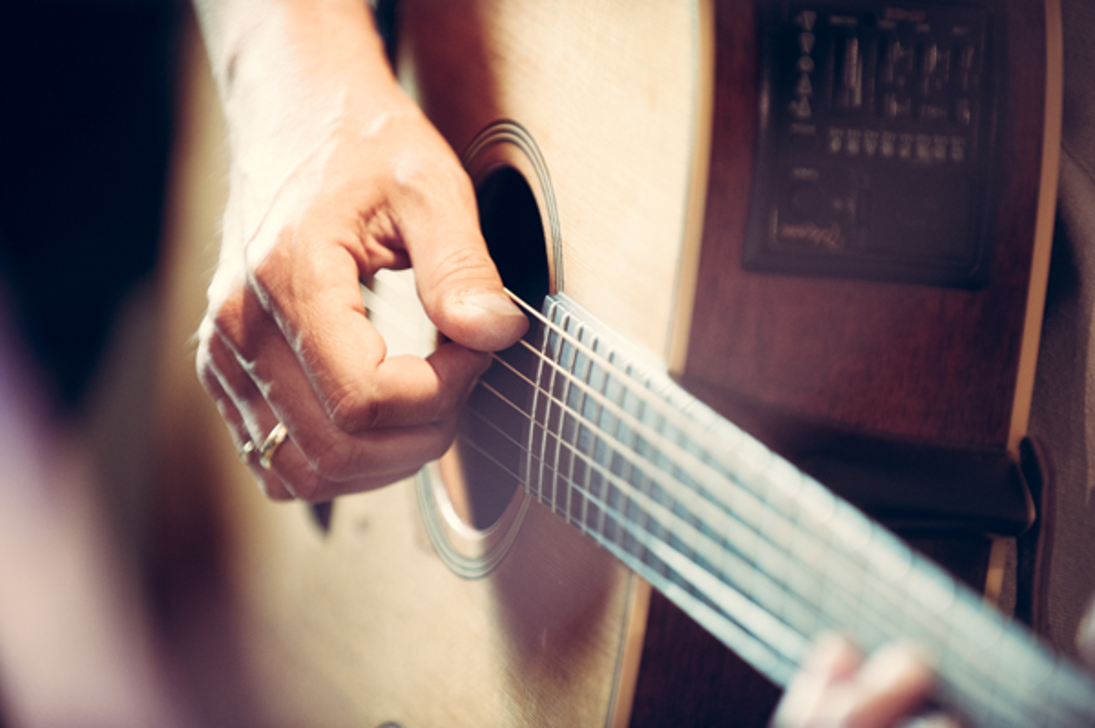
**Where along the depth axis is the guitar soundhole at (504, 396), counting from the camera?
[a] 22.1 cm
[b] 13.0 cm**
[a]

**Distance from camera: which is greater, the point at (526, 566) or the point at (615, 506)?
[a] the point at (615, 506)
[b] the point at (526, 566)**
[b]

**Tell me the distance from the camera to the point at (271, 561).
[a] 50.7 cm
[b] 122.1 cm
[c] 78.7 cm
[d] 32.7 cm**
[d]

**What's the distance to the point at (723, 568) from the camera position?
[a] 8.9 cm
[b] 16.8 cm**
[b]

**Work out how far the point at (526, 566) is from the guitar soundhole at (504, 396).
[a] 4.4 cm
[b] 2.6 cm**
[a]

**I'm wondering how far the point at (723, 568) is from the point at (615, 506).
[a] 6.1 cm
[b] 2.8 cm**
[b]

